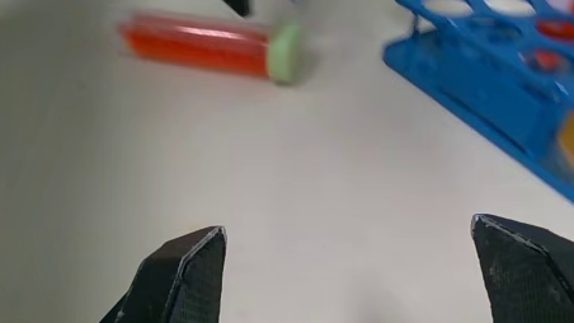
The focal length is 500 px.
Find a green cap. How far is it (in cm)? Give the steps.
Location: (286, 40)
Edge pixels: (282, 83), (285, 23)
Apparent size = √((285 - 282)² + (83 - 23)²) = 60 px
True size ≈ 3.4 cm
Distance from the camera = focal length · true size / apparent size = 500 · 3.4 / 60 = 28.3 cm
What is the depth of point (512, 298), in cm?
8.4
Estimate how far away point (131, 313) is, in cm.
6.6
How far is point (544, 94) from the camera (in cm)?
23.6
